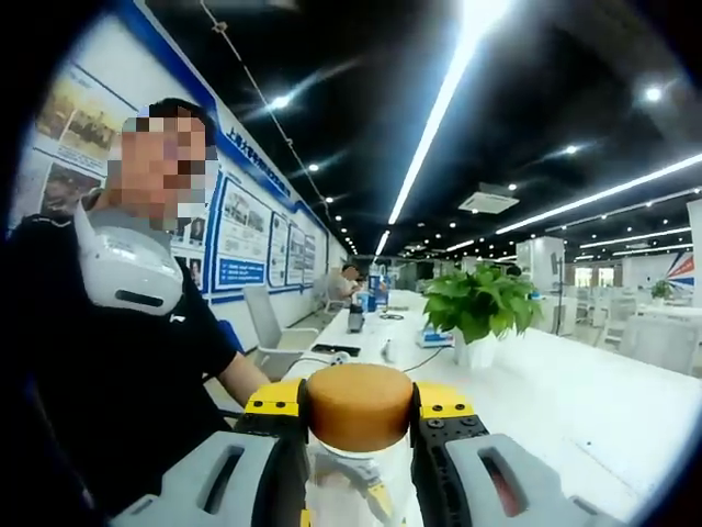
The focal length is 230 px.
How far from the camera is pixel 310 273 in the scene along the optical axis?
5.16 meters

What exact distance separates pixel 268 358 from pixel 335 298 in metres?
2.67

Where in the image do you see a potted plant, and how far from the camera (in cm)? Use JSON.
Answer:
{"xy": [479, 313], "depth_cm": 54.5}

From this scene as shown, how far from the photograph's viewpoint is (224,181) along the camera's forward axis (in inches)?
71.41

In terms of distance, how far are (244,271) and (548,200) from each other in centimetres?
504.5

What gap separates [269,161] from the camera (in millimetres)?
2794

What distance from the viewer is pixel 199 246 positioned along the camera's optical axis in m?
1.52

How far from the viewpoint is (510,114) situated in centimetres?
169.7

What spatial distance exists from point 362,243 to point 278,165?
3264 millimetres

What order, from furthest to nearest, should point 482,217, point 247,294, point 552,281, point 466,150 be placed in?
1. point 482,217
2. point 552,281
3. point 466,150
4. point 247,294

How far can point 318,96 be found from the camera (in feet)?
6.32

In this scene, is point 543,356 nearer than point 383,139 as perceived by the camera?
Yes

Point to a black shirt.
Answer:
[110,373]

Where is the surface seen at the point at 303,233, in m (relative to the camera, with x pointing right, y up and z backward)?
(-1.157, 0.744, -4.568)

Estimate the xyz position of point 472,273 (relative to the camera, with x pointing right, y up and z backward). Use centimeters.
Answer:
(32.0, -1.1, -61.0)

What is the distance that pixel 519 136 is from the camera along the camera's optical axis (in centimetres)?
198.0

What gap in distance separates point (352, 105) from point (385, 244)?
3919 mm

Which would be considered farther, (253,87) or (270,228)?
(270,228)

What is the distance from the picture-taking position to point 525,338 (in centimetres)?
87.2

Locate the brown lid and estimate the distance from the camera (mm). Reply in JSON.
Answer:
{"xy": [359, 406], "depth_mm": 79}
